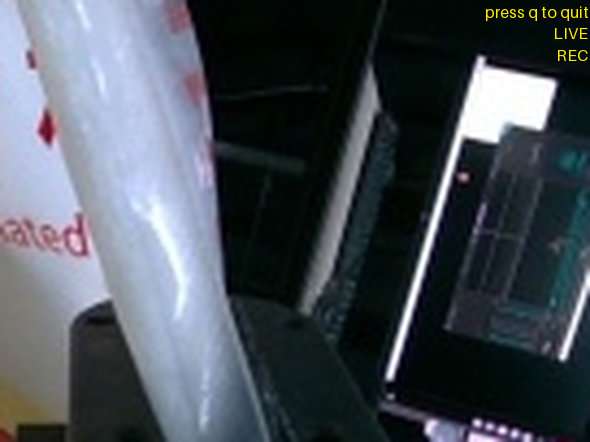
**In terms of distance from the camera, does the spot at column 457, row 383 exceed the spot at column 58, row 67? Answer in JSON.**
{"estimate": true}

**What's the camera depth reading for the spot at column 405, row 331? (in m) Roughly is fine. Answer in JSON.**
{"estimate_m": 1.7}

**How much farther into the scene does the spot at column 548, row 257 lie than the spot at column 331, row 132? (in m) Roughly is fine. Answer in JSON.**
{"estimate_m": 0.4}

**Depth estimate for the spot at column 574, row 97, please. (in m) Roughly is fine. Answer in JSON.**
{"estimate_m": 1.6}

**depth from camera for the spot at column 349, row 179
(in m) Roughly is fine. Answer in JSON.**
{"estimate_m": 1.4}

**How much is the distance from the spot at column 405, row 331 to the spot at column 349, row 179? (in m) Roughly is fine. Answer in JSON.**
{"estimate_m": 0.4}

